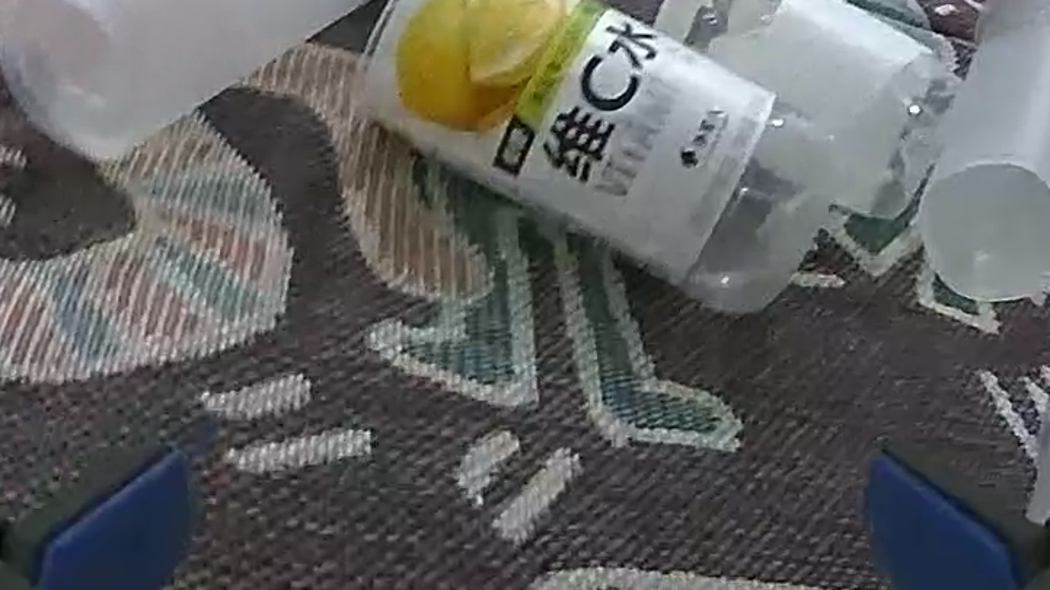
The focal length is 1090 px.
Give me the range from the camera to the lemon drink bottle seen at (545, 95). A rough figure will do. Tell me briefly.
About 27 cm.
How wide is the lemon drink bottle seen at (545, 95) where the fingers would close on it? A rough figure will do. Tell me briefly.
Something like 6 cm.
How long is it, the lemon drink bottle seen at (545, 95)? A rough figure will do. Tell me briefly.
13 cm, roughly.
